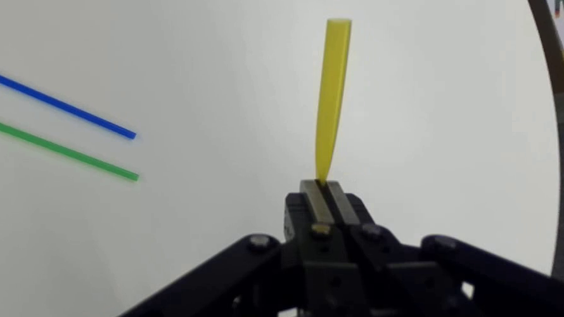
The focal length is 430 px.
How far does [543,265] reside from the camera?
27.57 inches

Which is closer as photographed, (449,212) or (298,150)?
(298,150)

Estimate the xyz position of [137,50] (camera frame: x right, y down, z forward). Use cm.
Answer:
(-17.1, -12.8, 49.7)

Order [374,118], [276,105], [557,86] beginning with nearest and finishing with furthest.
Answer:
[276,105] < [374,118] < [557,86]

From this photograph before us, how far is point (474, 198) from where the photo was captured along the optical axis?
664 millimetres

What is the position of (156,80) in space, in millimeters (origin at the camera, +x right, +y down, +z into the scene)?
(-149, -93, 503)

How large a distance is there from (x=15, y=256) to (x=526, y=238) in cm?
69.5

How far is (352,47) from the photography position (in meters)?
0.606

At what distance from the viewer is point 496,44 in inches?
27.59

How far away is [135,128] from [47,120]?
0.095 meters

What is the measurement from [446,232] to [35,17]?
0.597 metres

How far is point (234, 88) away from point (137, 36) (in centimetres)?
13.1

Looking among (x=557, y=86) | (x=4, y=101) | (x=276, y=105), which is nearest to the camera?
(x=4, y=101)

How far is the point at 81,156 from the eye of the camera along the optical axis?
0.465 m

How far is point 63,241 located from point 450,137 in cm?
53.5

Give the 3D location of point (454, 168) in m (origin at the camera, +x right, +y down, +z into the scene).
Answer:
(0.245, 0.014, 0.655)

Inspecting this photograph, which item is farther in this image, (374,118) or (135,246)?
(374,118)

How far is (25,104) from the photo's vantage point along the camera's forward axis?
0.447m

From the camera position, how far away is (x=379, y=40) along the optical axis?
2.046ft

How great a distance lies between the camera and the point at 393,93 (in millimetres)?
626

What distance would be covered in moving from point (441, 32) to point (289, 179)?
12.78 inches

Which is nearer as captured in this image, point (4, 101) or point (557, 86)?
point (4, 101)

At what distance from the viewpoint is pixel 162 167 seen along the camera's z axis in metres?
0.499
